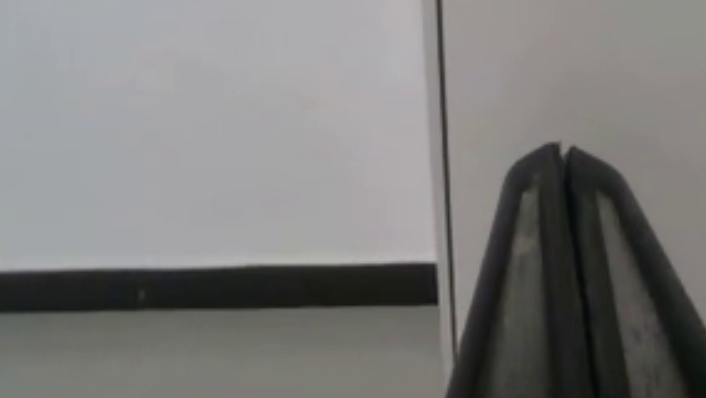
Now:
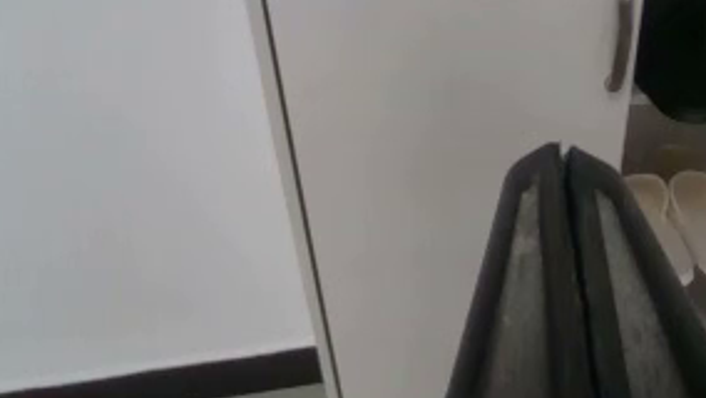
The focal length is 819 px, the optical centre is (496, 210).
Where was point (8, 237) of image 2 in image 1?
[137, 100]
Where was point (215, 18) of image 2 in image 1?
out of view
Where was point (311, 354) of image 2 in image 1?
[432, 271]
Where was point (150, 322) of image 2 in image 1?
[264, 212]
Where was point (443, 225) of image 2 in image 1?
[597, 80]
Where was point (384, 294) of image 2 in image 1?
hidden
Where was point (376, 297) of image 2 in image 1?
hidden
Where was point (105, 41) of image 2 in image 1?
out of view
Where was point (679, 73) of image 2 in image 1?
out of view
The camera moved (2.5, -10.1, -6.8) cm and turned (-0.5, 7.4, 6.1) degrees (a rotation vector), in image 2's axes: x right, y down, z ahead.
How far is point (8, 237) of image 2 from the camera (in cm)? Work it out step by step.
Same point in image 1: (137, 100)
Lens distortion: small
Corrected for the turn = (137, 100) rotated by (0.5, -7.4, -6.1) degrees = (-9, 132)
Parallax in y = 132 - 237 = -105 px
Pixels from centre = 132 - 210 = -78 px
Depth = (focal length · move down - pixels from centre · move ahead) / parallax = (819 · (-10.1) - (-78) · (-6.8)) / (-105) = (-8271.9 - 530.4) / (-105) = -8802.3 / (-105) = 83.8 cm
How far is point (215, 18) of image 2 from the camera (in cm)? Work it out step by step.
Same point in image 1: out of view, so can't triangulate
Depth ≈ 73.7 cm
